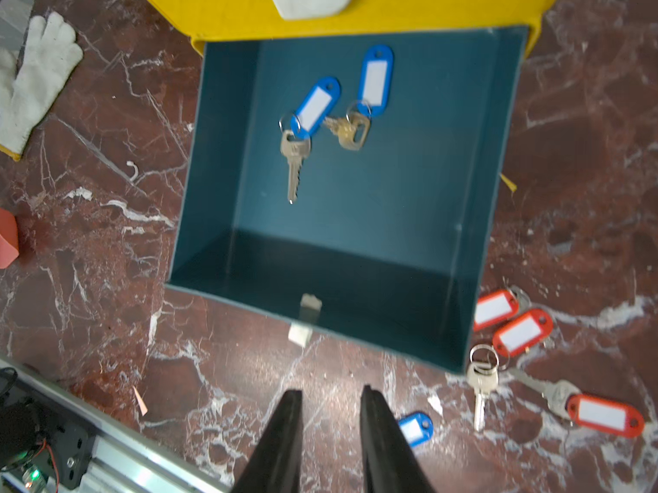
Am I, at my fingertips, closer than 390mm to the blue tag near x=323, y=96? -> yes
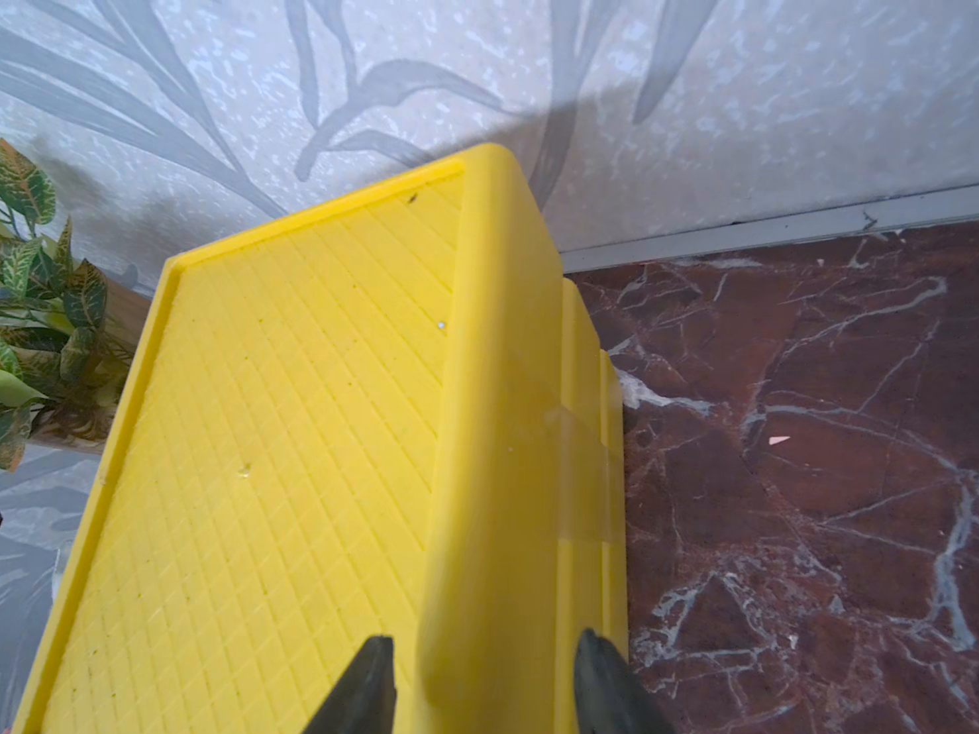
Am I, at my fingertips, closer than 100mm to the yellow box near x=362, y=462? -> yes
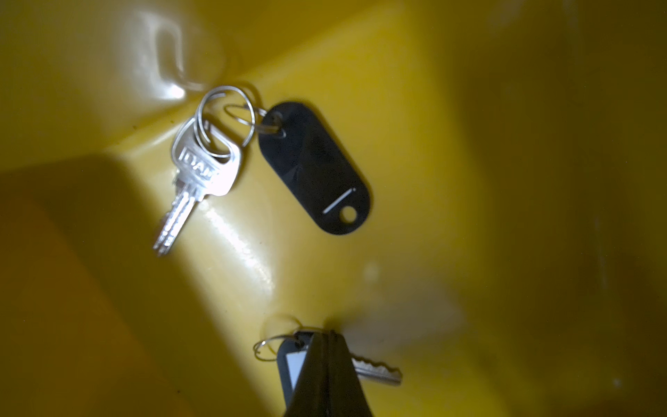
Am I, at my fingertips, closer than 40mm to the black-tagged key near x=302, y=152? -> no
